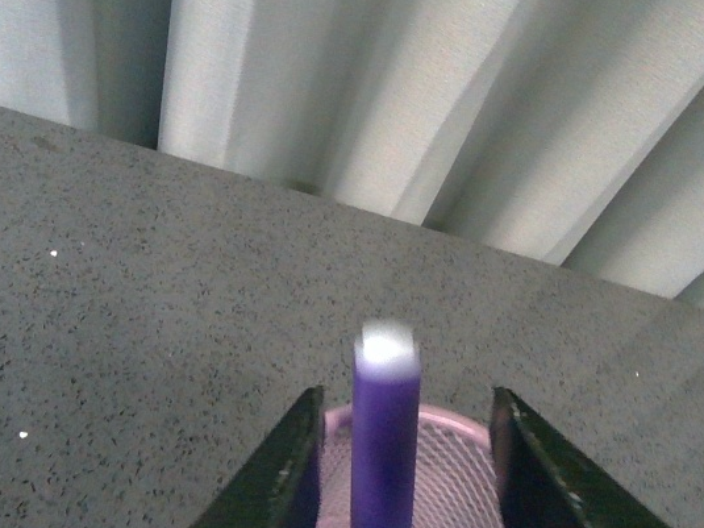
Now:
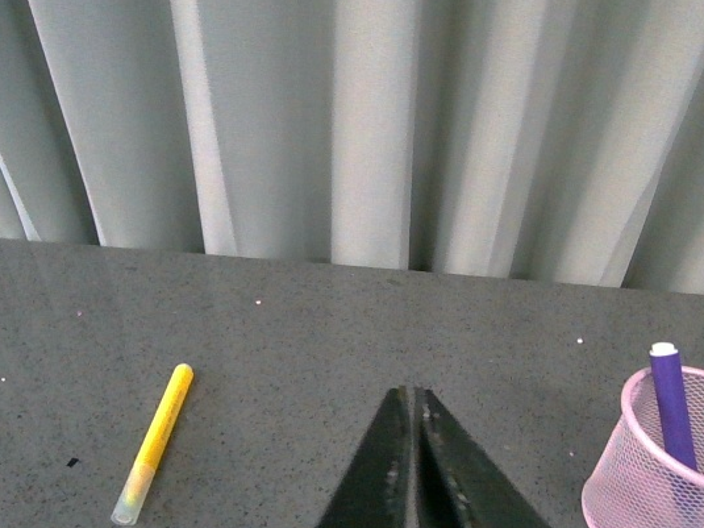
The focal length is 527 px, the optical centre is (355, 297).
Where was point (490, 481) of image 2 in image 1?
on the gripper
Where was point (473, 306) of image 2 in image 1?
[174, 211]
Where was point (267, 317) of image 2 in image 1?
out of view
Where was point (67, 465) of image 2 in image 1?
out of view
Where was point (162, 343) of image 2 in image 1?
out of view
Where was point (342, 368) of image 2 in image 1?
out of view
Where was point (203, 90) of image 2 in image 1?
out of view
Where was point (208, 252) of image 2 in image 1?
out of view
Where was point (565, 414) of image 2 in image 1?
[244, 435]
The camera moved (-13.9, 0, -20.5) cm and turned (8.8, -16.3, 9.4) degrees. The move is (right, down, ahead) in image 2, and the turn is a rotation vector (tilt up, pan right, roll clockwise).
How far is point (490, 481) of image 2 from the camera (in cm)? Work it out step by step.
Same point in image 1: it moves with the camera, so can't triangulate
Estimated depth ≈ 7.3 cm
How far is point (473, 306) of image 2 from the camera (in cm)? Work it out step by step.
Same point in image 1: (174, 211)
Lens distortion: small
Corrected for the turn = (174, 211) rotated by (-8.8, 16.3, -9.4) degrees = (327, 312)
Disparity in x = 327 - 473 = -146 px
Pixels from centre = 327 - 355 = -28 px
Depth = (focal length * move right - pixels from centre * move ahead) / disparity = (527 * (-13.9) - (-28) * (-20.5)) / (-146) = (-7325.3 - 574) / (-146) = -7899.3 / (-146) = 54.1 cm
